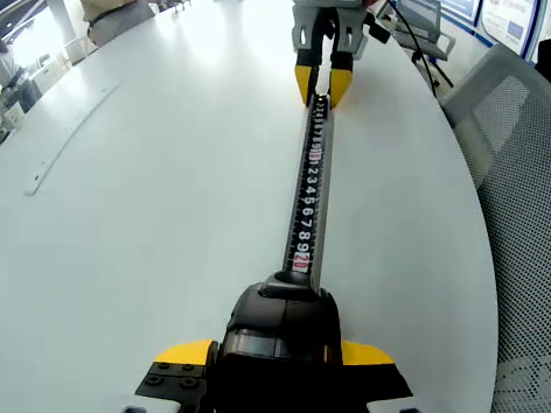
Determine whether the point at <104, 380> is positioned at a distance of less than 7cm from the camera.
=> no
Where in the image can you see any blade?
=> <308, 184>
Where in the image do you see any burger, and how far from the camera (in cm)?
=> I don't see any burger in this image.
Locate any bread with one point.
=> I don't see any bread in this image.
